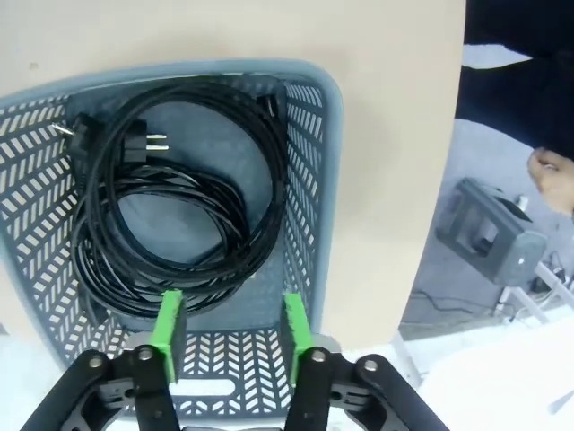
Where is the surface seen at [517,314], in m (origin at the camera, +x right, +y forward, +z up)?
(1.552, 1.751, -0.608)

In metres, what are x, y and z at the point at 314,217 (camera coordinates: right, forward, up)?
(0.016, 0.196, 0.004)

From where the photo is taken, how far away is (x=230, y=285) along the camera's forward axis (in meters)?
0.287

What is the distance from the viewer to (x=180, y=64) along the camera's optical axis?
13.2cm

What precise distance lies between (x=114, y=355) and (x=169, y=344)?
11.26 inches

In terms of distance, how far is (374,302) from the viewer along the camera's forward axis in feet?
1.268

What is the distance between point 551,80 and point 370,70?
0.435 metres

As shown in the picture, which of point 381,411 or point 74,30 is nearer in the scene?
point 381,411

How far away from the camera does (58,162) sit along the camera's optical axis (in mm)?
231

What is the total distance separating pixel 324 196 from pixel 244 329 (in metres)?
0.255

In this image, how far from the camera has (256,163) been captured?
0.929 ft

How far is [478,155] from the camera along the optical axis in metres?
1.236

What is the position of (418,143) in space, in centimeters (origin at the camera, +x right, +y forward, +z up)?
(12.9, 29.7, 7.9)

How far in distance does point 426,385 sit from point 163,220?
535mm

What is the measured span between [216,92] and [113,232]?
16.2 centimetres

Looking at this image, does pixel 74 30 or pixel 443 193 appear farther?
pixel 443 193

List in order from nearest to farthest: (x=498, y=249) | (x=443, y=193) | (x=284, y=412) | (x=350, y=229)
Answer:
(x=284, y=412) < (x=350, y=229) < (x=498, y=249) < (x=443, y=193)

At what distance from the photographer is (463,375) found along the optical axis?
0.516 metres

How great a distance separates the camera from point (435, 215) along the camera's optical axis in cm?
135.3

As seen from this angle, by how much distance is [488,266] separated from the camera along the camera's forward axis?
115.3 cm

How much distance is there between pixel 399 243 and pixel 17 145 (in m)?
0.372

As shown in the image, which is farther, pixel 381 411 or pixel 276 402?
pixel 276 402

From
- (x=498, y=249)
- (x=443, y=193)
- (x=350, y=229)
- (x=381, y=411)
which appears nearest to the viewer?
(x=381, y=411)
